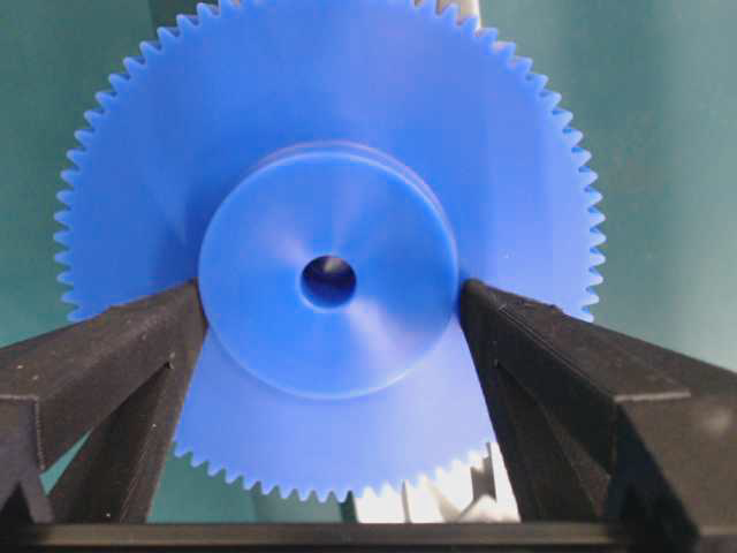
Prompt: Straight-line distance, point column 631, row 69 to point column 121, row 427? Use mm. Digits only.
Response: 150

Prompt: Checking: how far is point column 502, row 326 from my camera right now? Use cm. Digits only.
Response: 13.6

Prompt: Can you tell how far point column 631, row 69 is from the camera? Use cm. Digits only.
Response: 18.8

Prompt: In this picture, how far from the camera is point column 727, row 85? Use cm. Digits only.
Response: 18.6

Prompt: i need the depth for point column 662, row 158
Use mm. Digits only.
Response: 192

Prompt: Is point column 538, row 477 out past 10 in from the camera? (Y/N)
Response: N.

